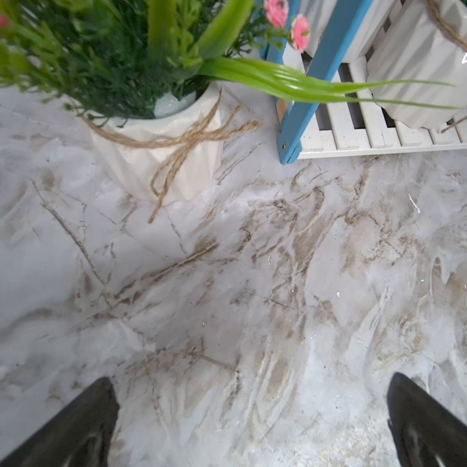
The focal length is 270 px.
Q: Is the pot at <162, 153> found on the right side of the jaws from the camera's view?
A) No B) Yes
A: A
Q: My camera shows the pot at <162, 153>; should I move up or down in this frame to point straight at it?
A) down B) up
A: B
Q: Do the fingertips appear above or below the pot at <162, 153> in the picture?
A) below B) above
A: A
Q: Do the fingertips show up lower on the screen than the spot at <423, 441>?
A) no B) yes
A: A
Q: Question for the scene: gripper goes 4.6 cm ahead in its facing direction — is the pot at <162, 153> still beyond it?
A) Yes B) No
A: A
